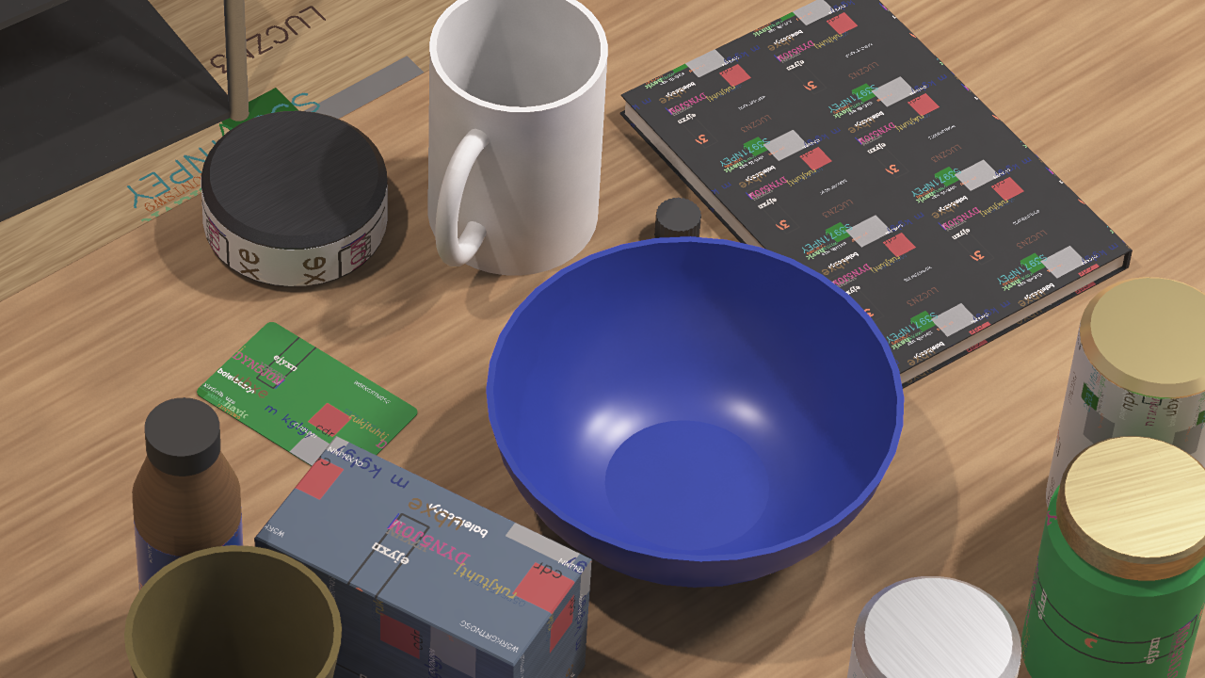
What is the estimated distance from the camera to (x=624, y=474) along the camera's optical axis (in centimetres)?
177.1

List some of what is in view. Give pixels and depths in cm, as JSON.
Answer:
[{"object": "mug", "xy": [508, 157], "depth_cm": 178.6}, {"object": "cap", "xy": [677, 218], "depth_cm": 185.4}]

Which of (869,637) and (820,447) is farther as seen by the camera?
(820,447)

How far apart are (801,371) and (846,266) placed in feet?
0.257

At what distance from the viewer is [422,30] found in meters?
3.073

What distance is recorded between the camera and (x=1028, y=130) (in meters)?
1.920

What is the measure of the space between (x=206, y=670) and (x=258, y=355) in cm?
19.4

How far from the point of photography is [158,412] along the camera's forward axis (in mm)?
1607

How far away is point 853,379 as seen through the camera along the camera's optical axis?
1.763 metres

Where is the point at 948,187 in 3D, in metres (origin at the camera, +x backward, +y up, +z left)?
(-1.875, 0.070, -0.161)

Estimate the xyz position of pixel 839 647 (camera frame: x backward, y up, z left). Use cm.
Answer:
(-172.0, -13.2, -10.1)

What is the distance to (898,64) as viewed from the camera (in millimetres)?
1926

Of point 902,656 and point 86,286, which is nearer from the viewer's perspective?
point 902,656

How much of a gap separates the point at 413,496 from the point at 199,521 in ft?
0.316

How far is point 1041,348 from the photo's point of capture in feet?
6.011

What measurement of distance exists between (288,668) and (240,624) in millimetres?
28

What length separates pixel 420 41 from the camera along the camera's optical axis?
3065 millimetres
